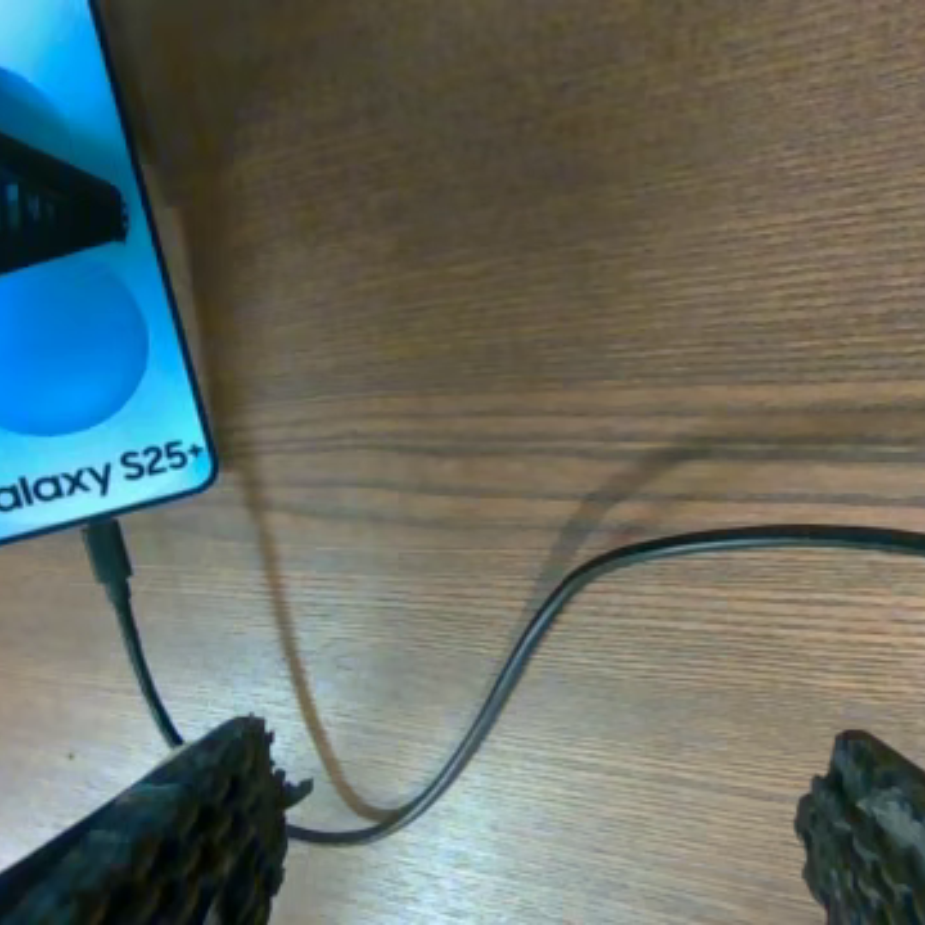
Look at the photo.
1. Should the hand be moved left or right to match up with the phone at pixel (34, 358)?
Going by the photo, left.
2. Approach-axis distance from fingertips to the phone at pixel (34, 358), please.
Roughly 6.0 inches ahead of the tips.
